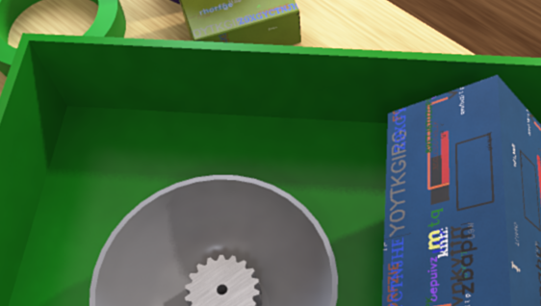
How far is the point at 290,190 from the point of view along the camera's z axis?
457 millimetres

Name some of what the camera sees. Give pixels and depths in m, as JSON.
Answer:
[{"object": "box", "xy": [481, 262], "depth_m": 0.306}]

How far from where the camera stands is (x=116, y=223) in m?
0.454

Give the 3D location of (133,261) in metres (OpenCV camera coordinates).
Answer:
(-0.081, 0.064, 0.409)

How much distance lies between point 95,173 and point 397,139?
8.38 inches

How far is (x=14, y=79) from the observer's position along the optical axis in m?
0.428

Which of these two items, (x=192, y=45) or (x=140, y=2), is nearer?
(x=192, y=45)

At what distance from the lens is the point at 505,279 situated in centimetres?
29.4

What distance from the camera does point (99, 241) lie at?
44.9 centimetres

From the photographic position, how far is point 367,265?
0.426 meters

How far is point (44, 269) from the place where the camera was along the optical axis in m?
0.441

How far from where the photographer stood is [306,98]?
463mm

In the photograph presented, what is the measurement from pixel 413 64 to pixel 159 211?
0.177 meters

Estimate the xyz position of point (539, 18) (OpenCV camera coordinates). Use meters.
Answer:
(0.361, -0.180, 0.915)

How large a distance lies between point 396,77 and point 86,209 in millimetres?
219

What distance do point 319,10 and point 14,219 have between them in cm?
26.8
